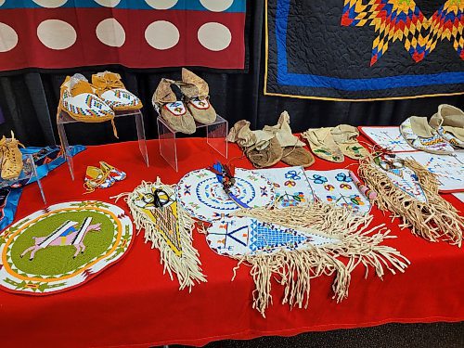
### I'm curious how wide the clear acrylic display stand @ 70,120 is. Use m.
About 0.25m.

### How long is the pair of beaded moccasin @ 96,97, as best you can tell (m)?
About 0.24m.

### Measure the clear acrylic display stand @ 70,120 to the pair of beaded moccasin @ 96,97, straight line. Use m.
About 0.10m.

